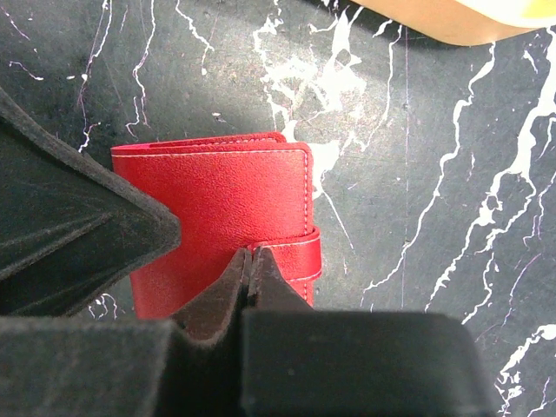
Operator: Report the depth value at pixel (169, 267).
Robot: 15.4 centimetres
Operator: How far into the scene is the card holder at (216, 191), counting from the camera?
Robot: 14.9 centimetres
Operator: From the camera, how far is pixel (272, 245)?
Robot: 15.3 centimetres
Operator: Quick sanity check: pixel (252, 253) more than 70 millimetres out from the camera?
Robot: yes
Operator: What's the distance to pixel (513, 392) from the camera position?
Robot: 21.0 centimetres
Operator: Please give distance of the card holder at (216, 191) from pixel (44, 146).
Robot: 6.6 centimetres
